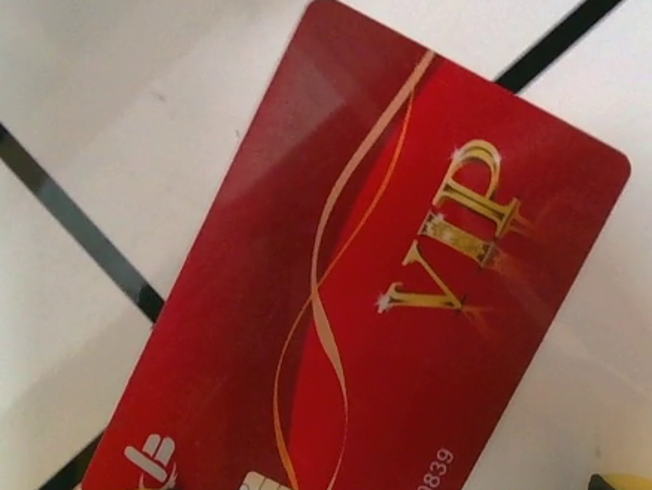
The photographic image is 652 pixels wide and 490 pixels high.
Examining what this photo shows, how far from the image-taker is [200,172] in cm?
9.1

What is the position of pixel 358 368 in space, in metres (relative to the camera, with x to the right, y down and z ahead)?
(0.005, 0.019, 0.090)

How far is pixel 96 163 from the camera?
0.092 meters

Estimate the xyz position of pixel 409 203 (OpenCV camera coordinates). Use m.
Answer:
(0.013, -0.006, 0.089)

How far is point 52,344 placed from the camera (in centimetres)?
9.3

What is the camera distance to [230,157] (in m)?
0.090

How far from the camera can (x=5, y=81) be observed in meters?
0.092

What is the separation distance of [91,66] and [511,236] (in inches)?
2.65

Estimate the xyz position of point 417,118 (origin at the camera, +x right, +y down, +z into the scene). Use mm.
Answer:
(14, -19, 88)

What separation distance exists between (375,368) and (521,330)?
2.3 cm

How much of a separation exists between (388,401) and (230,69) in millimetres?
55

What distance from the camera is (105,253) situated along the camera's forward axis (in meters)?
0.092

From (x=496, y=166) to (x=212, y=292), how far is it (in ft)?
0.153

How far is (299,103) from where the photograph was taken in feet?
0.293

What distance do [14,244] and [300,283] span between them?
0.044 m

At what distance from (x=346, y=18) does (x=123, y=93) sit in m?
0.035

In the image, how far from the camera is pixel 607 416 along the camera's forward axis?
0.088 meters

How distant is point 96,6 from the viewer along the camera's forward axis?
91 millimetres
